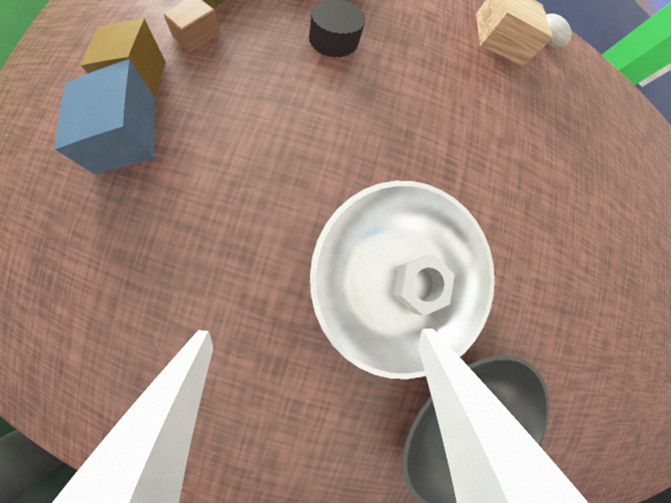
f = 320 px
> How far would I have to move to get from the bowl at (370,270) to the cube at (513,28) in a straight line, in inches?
9.7
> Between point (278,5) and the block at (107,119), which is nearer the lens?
block at (107,119)
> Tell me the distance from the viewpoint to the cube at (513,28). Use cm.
20.7
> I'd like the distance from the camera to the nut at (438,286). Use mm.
194
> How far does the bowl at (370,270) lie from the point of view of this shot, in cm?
20.0
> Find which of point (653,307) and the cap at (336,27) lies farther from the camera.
point (653,307)
